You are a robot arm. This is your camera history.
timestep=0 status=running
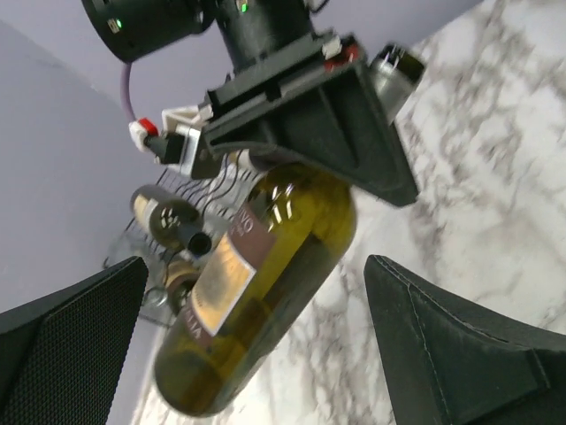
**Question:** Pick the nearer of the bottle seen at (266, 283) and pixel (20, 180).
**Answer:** The bottle seen at (266, 283), it seems.

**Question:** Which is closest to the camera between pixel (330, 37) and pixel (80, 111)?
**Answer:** Going with pixel (330, 37).

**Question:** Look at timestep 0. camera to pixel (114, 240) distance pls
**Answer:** 719 mm or so.

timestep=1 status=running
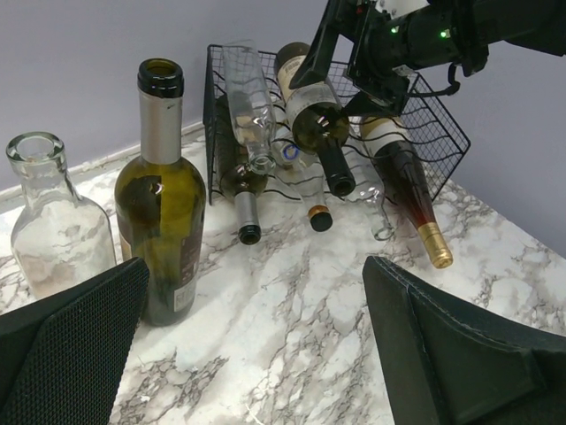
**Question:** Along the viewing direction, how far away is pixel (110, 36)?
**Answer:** About 472 mm from the camera.

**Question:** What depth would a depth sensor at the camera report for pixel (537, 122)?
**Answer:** The camera is 650 mm from pixel (537, 122).

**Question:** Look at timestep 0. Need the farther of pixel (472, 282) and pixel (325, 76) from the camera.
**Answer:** Pixel (472, 282) is further away.

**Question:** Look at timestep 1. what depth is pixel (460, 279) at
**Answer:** Maybe 576 mm.

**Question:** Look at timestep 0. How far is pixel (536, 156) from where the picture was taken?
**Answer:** Close to 373 mm.

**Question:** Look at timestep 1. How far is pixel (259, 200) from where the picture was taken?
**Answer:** Around 589 mm.

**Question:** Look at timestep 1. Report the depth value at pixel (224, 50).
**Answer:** Around 579 mm.

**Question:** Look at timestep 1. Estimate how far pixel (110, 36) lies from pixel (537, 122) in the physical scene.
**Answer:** Looks like 671 mm.

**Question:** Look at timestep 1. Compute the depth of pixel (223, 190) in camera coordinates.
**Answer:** Pixel (223, 190) sits about 538 mm away.

